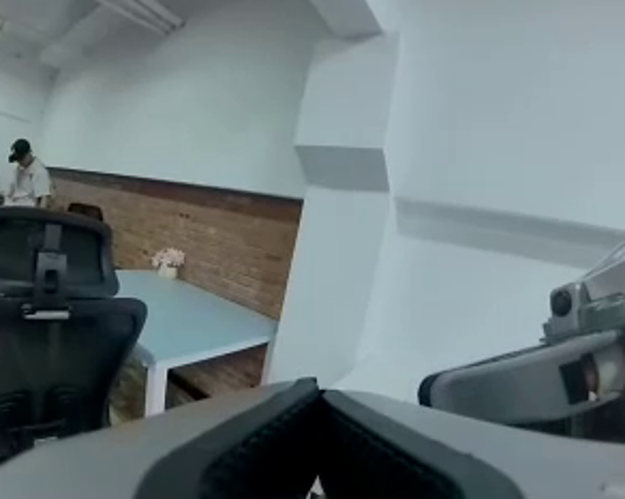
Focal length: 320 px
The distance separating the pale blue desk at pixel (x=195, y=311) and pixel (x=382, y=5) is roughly 5.8 ft.
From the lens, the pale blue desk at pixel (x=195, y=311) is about 5.6 ft away.
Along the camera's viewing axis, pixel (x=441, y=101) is 4.3 ft out.
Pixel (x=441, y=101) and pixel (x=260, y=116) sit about 3.5 ft from each other.
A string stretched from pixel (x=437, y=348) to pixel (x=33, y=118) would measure 23.3 ft.
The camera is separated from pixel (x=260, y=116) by 6.1 ft.
